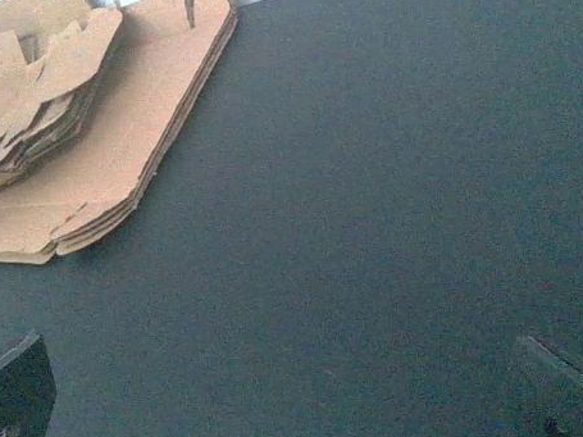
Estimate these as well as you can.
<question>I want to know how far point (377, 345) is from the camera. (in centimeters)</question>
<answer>24.7cm, roughly.</answer>
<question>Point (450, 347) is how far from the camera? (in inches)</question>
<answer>That's 9.1in.</answer>
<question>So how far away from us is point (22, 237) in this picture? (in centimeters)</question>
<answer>43.1cm from the camera.</answer>
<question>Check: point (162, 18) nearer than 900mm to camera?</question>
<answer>Yes</answer>
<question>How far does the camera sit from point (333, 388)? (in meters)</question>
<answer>0.243m, roughly.</answer>
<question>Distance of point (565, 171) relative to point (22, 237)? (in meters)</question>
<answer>Straight line: 0.417m.</answer>
